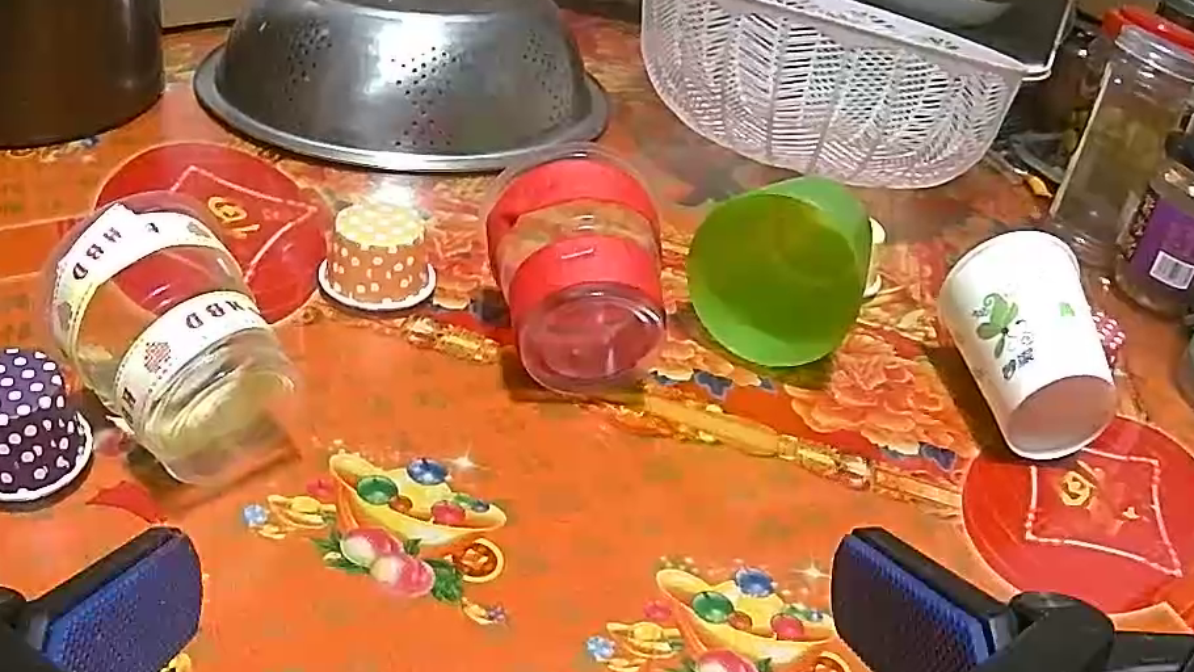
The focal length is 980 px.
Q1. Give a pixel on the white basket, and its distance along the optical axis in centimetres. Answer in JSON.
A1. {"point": [824, 72], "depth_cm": 46.3}

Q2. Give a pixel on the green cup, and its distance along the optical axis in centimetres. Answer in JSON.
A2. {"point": [778, 269], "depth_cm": 37.7}

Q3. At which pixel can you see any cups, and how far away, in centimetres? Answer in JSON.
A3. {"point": [20, 427], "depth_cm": 27.0}

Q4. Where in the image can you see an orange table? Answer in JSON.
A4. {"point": [516, 643]}

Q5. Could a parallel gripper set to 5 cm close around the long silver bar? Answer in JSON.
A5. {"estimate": null}

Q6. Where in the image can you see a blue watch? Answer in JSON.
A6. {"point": null}

